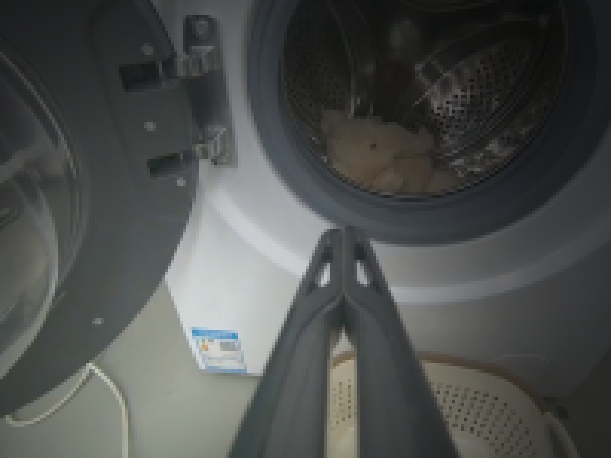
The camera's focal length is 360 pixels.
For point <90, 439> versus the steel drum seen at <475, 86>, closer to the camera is point <90, 439>.
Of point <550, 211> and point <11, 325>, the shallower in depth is point <11, 325>.
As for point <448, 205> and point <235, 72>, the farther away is point <448, 205>.
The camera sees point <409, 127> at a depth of 30.5 inches.
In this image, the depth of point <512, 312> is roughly 17.2 inches.
